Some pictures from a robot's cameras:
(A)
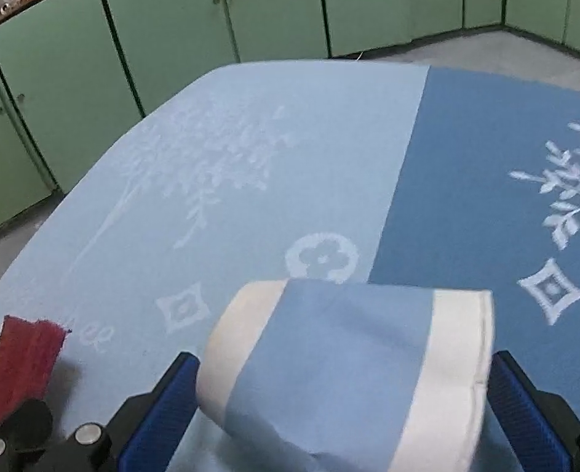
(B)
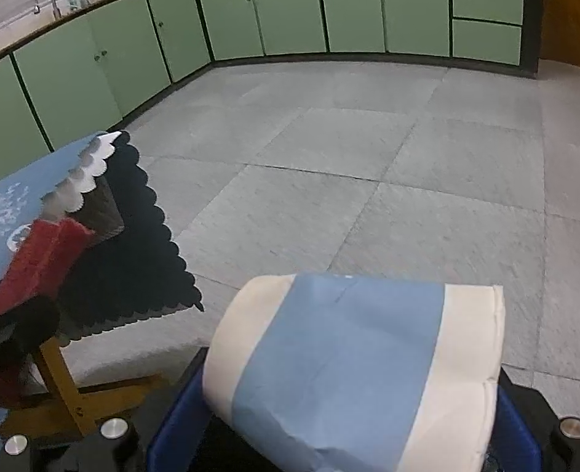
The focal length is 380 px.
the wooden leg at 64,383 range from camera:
0.378 meters
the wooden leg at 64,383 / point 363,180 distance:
0.946 meters
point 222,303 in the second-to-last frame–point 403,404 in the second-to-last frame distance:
0.100 meters
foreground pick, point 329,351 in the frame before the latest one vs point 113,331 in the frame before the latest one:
point 329,351 in the frame before the latest one
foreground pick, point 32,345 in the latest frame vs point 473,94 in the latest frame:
point 32,345 in the latest frame
